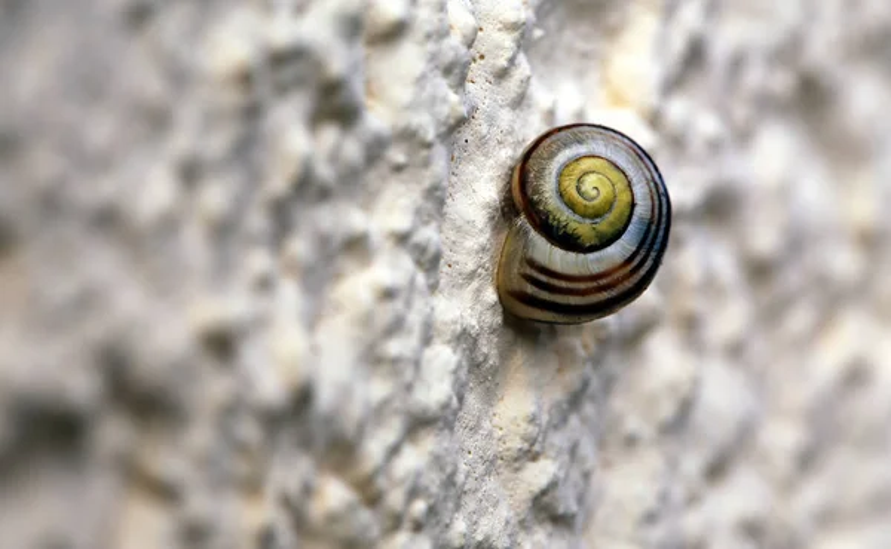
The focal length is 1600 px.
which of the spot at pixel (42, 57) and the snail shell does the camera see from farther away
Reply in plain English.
Depth comparison of the spot at pixel (42, 57) and the snail shell: the farther is the snail shell.
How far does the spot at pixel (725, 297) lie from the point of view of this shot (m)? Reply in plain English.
From the lens, the spot at pixel (725, 297) is about 0.189 meters away.
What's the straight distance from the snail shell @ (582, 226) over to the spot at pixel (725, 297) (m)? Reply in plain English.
In the real scene, the snail shell @ (582, 226) and the spot at pixel (725, 297) are separated by 0.036 meters, point to point.
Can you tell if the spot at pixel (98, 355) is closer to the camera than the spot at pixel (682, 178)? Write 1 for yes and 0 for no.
1
